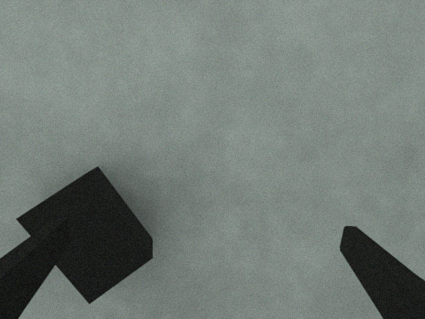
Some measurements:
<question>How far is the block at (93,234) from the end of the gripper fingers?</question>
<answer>Distance is 1.9 in.</answer>
